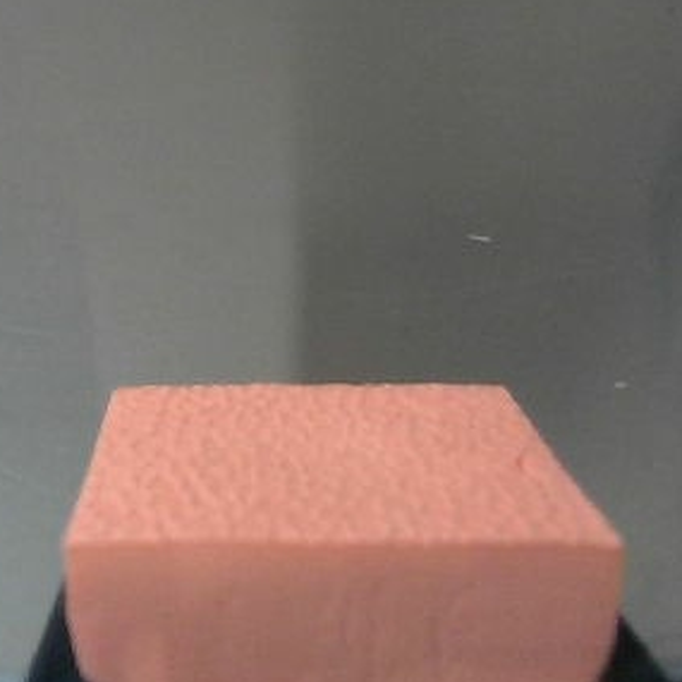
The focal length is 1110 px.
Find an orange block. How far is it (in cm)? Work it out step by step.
Pixel: (331, 580)
Edges: (68, 579), (618, 579)
Size in the image = 618 - 68 = 550 px
True size ≈ 5.7 cm
Depth = focal length * true size / size in the image = 1110 * 5.7 / 550 = 11.5 cm
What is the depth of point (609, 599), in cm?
11.6
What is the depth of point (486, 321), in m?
0.246
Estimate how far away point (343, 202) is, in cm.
24.5
